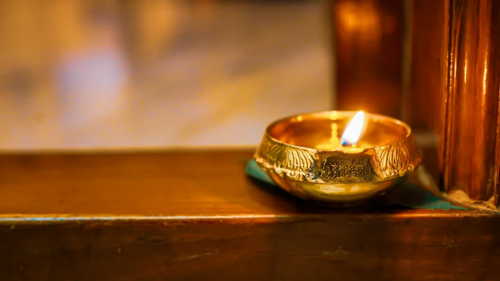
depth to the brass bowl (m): 0.265
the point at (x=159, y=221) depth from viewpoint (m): 0.286
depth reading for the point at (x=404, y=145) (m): 0.274
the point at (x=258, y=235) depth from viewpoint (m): 0.286
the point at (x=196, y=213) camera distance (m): 0.289
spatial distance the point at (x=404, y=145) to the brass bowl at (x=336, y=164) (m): 0.032
